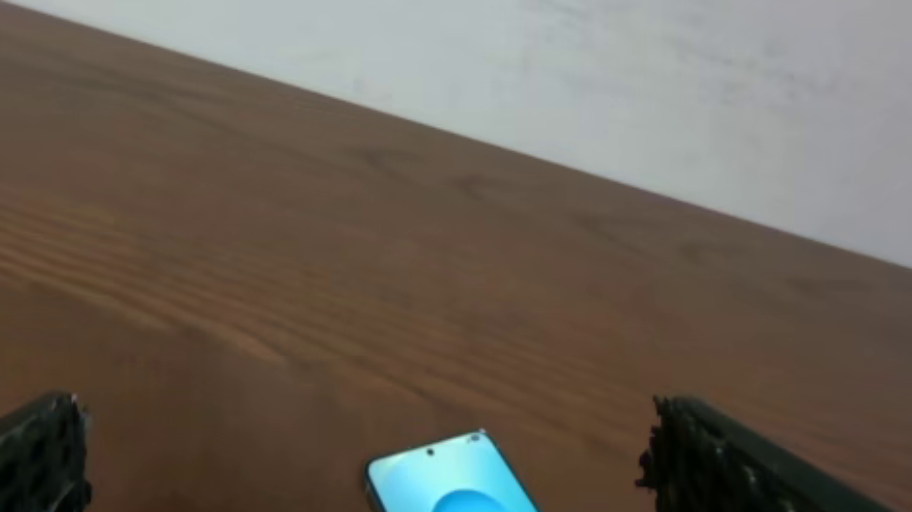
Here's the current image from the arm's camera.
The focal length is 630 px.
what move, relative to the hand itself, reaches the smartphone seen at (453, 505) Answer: 3.7 centimeters right, 15.7 centimeters down, 11.3 centimeters forward.
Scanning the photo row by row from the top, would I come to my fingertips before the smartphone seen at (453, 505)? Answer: Yes.
